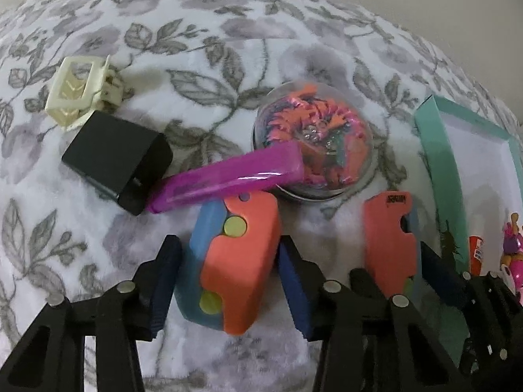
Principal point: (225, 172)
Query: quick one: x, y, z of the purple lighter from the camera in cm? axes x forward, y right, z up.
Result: (10.2, 1.6, 0.4)
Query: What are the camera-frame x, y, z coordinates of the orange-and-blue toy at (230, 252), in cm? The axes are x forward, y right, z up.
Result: (10.4, 0.2, -3.2)
